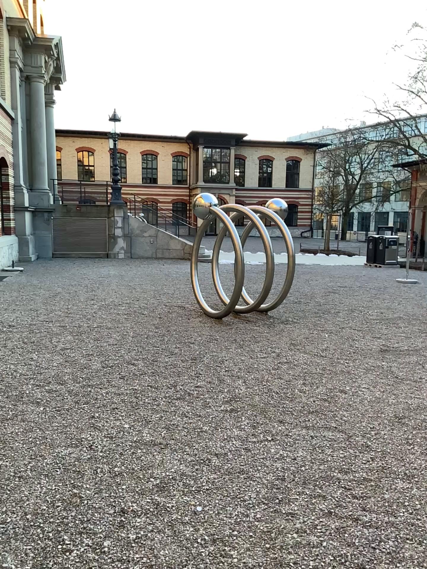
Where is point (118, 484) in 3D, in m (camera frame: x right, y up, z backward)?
(-0.59, -1.28, -2.91)

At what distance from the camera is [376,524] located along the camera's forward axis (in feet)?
8.50

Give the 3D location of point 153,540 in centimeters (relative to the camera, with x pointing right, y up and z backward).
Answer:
(-30, -135, -243)

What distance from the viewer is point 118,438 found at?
3.53 metres

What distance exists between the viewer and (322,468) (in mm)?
3178

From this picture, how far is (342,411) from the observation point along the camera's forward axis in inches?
164

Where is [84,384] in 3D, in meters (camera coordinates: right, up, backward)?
(-1.24, -1.03, -4.57)

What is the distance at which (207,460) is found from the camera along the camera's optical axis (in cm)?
325

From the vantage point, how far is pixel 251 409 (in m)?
4.17

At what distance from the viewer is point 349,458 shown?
3.34 m

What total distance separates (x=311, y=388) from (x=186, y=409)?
51.6 inches

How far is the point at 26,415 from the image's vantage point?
3.88 meters

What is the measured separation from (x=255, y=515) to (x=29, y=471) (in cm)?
150

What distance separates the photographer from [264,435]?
3.66m

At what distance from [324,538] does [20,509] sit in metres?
1.69
